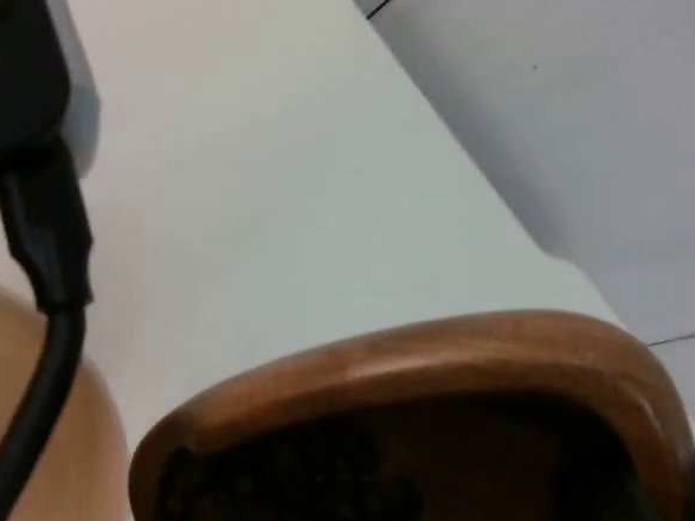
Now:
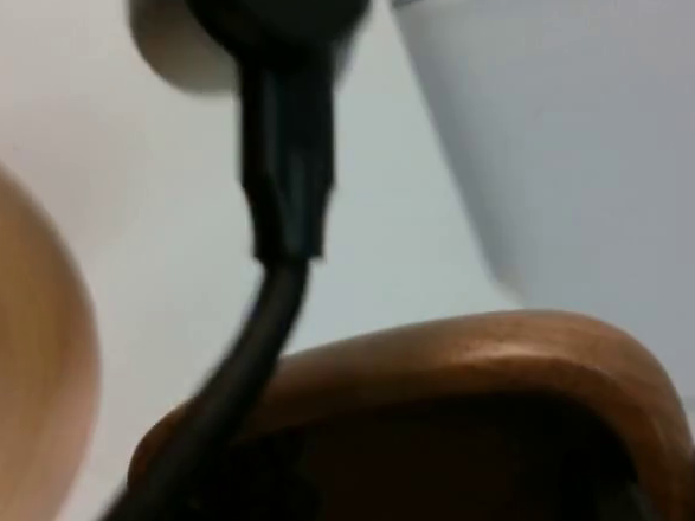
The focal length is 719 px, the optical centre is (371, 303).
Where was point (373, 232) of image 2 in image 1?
[402, 241]
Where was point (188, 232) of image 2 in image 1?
[223, 293]
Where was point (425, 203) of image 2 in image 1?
[449, 198]
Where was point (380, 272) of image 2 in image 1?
[420, 276]
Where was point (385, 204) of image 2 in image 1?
[407, 212]
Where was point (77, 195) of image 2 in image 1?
[115, 290]
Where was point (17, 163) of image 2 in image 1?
hidden
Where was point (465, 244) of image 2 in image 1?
[503, 224]
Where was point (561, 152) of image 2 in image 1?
[565, 109]
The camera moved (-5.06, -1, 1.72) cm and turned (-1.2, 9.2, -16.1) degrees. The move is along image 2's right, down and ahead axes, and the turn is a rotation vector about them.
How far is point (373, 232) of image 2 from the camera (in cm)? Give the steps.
Same point in image 1: (402, 241)
Lens distortion: small
Corrected for the turn = (402, 241) rotated by (1.2, -9.2, 16.1) degrees = (306, 221)
Parallax in x = 306 - 373 = -67 px
Pixels from centre = 306 - 371 = -65 px
Depth = (focal length * move right - pixels from centre * move ahead) / parallax = (719 * (-5.06) - (-65) * 1.72) / (-67) = (-3638.14 - (-111.8)) / (-67) = -3526.34 / (-67) = 52.6 cm
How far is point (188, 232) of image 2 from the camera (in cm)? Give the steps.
Same point in image 1: (223, 293)
Lens distortion: small
Corrected for the turn = (223, 293) rotated by (1.2, -9.2, 16.1) degrees = (110, 218)
Parallax in x = 110 - 188 = -78 px
Pixels from centre = 110 - 371 = -261 px
Depth = (focal length * move right - pixels from centre * move ahead) / parallax = (719 * (-5.06) - (-261) * 1.72) / (-78) = (-3638.14 - (-448.92)) / (-78) = -3189.22 / (-78) = 40.9 cm
